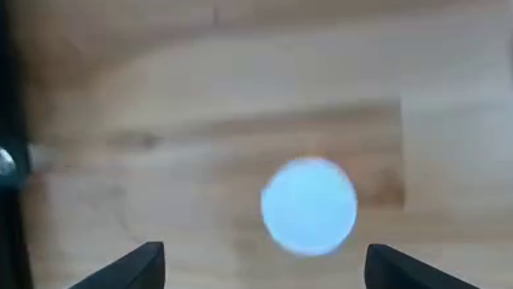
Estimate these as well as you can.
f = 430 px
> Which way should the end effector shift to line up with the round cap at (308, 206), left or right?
Right.
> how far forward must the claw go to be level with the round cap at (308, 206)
15 mm.
